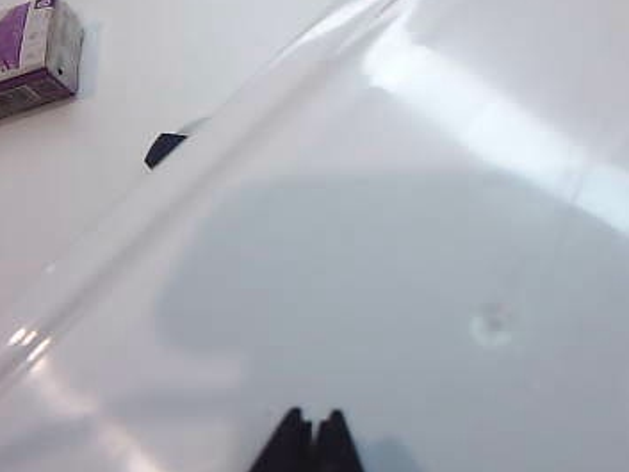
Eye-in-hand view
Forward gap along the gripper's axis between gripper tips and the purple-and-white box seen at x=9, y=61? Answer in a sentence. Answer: The axial distance from the jaws to the purple-and-white box seen at x=9, y=61 is 28.7 cm.
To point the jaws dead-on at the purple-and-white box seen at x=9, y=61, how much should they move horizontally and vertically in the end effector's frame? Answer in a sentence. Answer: The sideways and vertical offset from the gripper's axis to the purple-and-white box seen at x=9, y=61 is 18.3 cm left and 9.6 cm down.
